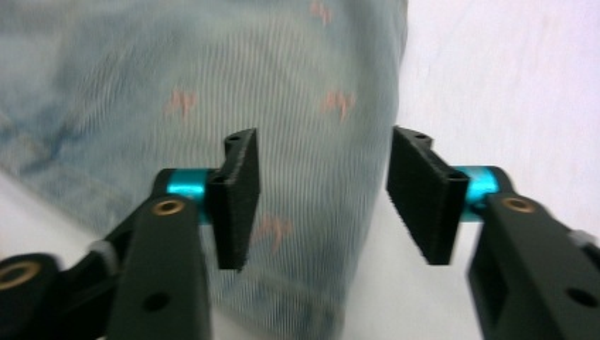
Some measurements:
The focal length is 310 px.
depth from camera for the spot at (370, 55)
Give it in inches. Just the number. 6.5
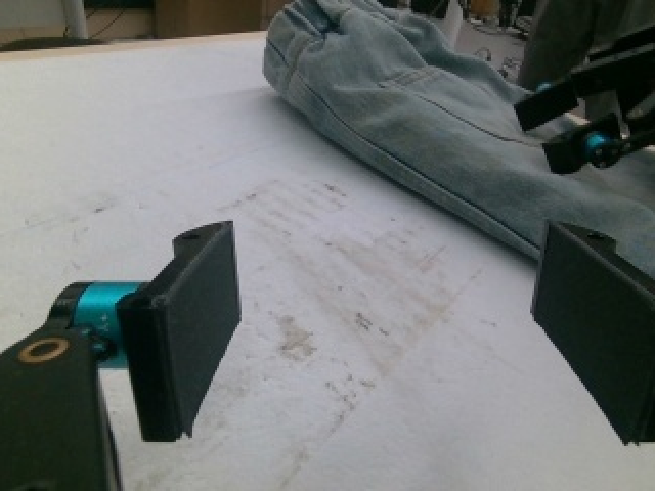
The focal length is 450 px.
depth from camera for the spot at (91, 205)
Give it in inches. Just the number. 8.7
